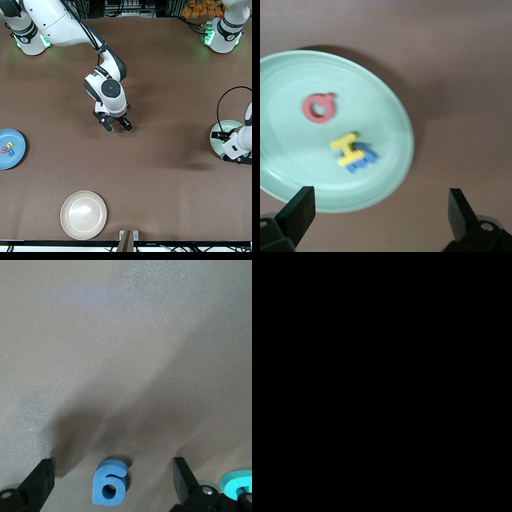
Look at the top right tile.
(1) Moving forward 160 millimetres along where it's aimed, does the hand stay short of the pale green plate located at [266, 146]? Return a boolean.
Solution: false
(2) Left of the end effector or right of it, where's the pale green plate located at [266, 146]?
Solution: left
